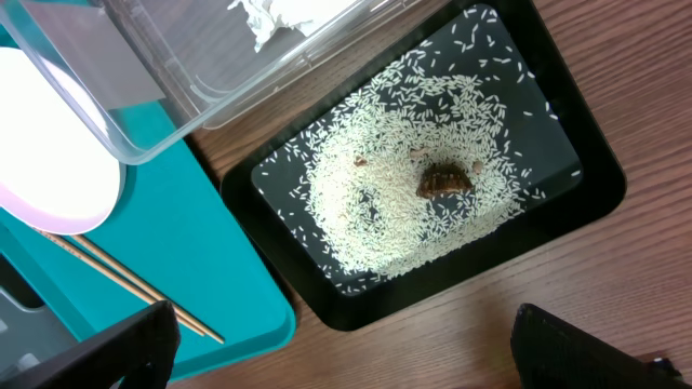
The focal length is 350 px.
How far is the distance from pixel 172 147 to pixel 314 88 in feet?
0.50

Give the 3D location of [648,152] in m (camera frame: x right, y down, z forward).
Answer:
(0.234, -0.031, 0.266)

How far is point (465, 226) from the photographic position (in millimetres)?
312

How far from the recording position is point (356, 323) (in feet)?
1.12

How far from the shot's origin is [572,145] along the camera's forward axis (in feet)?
0.89

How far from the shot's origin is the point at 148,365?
8.2cm

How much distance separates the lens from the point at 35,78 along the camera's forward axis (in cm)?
33.3

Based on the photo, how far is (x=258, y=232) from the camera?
1.081 ft

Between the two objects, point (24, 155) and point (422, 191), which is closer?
point (422, 191)

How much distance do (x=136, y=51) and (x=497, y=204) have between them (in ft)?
1.09

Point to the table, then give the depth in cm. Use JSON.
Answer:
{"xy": [633, 65], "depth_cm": 24.8}

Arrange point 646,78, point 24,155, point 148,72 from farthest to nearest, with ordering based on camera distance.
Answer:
1. point 24,155
2. point 148,72
3. point 646,78

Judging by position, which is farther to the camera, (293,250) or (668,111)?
(293,250)

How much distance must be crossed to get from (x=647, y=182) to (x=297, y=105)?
0.29 metres

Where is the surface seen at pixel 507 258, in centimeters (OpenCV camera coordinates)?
(13.5, 5.4, 28.6)

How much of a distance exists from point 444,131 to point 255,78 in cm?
15.9

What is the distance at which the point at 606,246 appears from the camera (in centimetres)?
29.8

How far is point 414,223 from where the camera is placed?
1.047 feet
